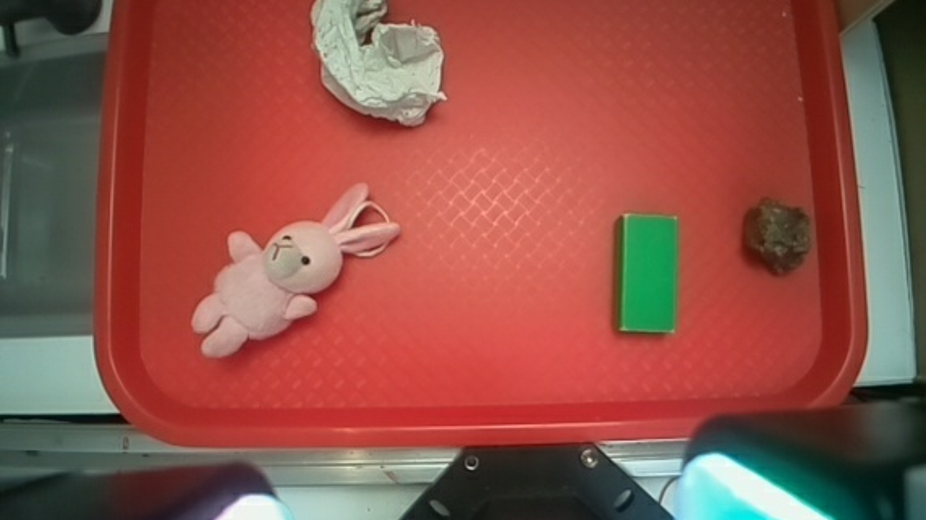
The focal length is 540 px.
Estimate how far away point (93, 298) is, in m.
0.282
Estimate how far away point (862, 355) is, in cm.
28.2
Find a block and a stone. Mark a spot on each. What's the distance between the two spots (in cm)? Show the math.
Block: at (648, 271), depth ≈ 28.0 cm
Stone: at (779, 237), depth ≈ 27.8 cm
Difference in the image plane ≈ 7.2 cm
Depth difference = 28.0 - 27.8 = 0.2 cm
Total distance = √(difference in the image plane² + depth difference²) = √(7.2² + 0.2²) = 7.2 cm
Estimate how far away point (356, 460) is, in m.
0.282
